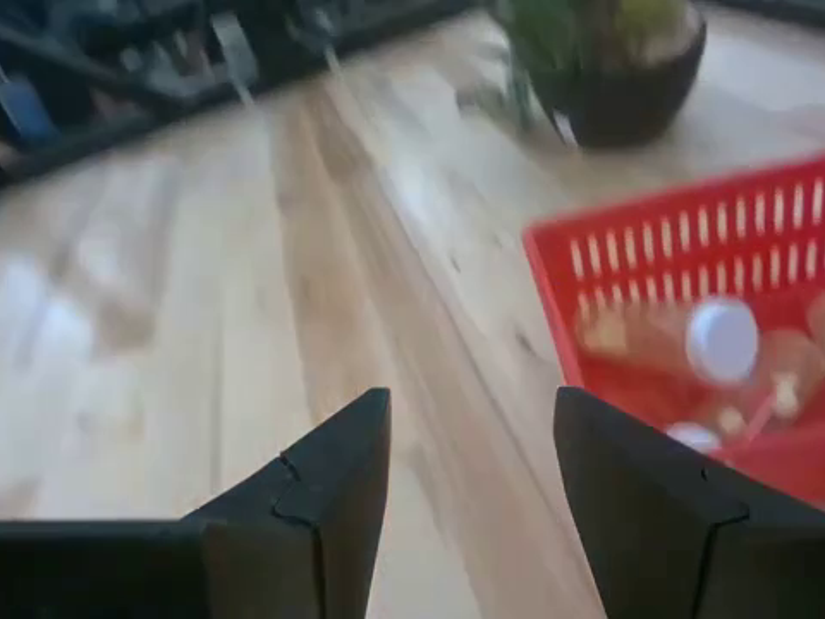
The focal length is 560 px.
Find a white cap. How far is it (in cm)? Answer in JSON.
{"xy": [722, 332], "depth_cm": 18.1}
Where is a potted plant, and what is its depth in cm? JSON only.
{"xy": [609, 52], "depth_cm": 30.8}
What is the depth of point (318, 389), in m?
0.272
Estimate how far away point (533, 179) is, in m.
0.359
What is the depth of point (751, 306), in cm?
23.2
